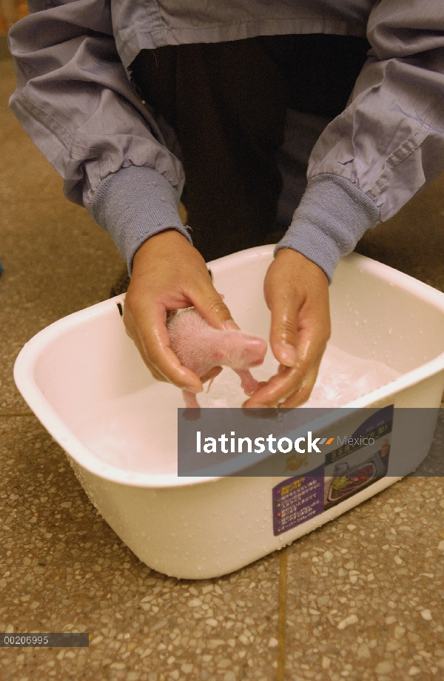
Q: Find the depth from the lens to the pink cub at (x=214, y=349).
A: The camera is 86.4 cm from the pink cub at (x=214, y=349).
